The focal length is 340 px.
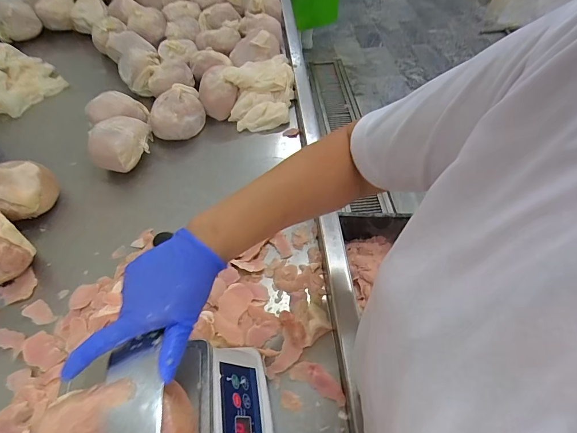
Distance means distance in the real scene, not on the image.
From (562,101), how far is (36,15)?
1.620m

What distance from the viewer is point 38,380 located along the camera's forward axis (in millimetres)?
517

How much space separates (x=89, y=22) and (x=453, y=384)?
1.501 m

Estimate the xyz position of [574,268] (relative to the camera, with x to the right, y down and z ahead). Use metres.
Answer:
(0.136, 0.025, 0.169)

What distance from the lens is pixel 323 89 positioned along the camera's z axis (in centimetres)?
241.2

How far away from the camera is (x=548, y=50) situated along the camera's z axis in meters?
0.205

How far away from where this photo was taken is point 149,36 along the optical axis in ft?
3.752

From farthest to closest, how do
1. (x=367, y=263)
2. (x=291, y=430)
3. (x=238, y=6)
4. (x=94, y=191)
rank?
(x=238, y=6), (x=367, y=263), (x=94, y=191), (x=291, y=430)

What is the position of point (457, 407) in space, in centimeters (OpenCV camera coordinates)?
(10.1, 11.5, 20.8)

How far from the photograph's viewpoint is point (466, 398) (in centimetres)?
20.4

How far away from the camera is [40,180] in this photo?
2.320 ft

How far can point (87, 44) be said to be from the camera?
1.229 m

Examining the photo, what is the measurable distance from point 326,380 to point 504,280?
1.216ft

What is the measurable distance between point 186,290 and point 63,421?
139 mm

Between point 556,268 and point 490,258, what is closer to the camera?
point 556,268

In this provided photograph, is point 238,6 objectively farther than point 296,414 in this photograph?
Yes

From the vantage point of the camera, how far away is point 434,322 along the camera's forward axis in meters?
0.242

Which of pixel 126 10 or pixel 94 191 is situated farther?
pixel 126 10

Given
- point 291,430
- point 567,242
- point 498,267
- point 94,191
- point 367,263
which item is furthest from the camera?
point 367,263

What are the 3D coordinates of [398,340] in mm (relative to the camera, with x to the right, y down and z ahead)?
(88, 100, 277)

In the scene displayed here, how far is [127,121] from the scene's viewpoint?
77.3 centimetres

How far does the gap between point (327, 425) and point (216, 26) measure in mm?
1171

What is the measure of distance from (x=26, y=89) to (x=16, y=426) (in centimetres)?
93.8
